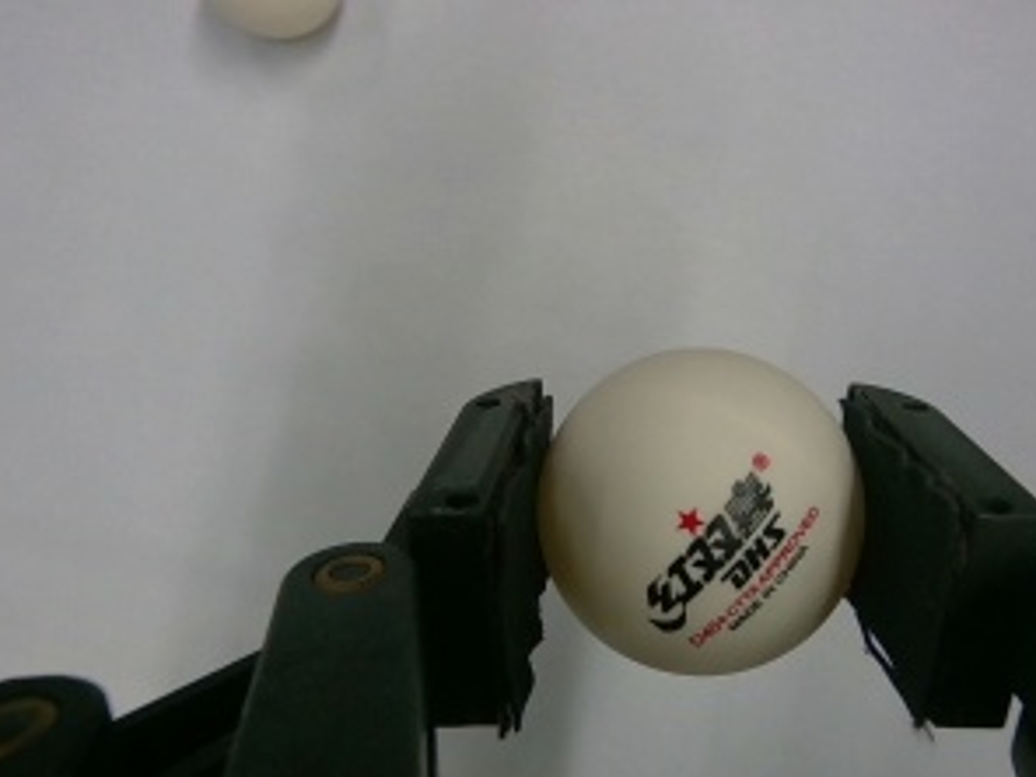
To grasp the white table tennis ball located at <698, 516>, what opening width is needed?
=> around 1.3 inches
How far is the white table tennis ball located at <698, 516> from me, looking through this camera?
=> around 2.8 inches
